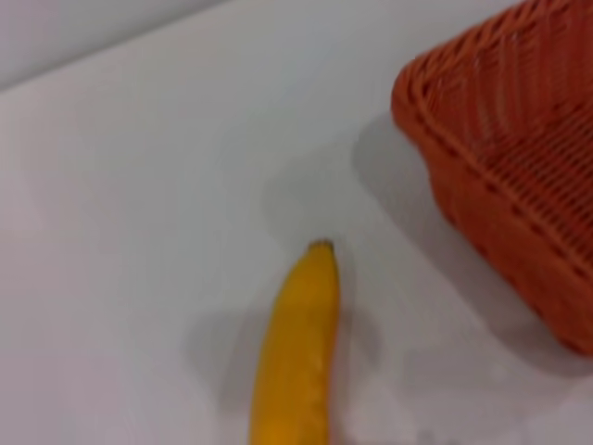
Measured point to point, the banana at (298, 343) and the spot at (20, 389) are 162 mm apart.
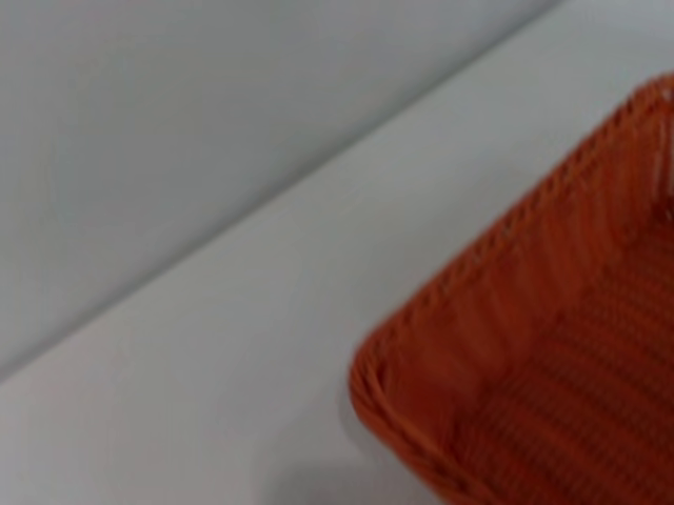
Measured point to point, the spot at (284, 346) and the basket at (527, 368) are 149 mm apart.
